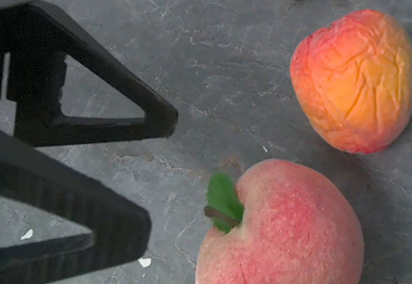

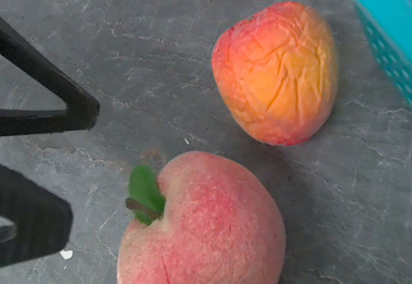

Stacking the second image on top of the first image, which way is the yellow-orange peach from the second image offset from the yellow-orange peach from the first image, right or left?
Left.
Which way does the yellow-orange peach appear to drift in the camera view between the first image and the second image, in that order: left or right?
Left.
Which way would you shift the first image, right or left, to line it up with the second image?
Left.
